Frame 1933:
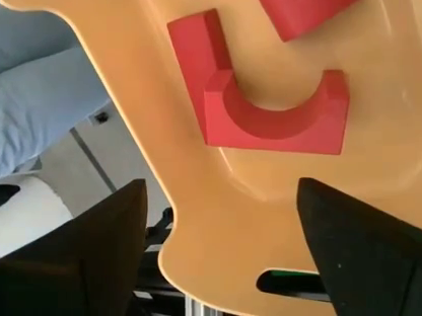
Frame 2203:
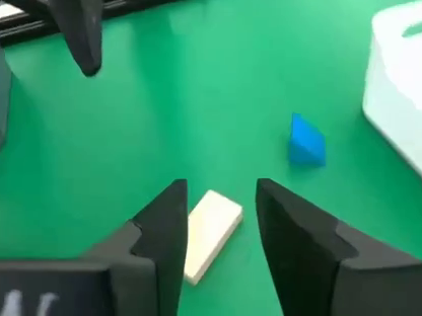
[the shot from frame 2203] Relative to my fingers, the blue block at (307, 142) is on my right.
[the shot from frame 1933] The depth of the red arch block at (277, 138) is 6 inches.
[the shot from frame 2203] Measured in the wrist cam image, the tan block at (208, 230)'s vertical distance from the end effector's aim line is 3 inches down.
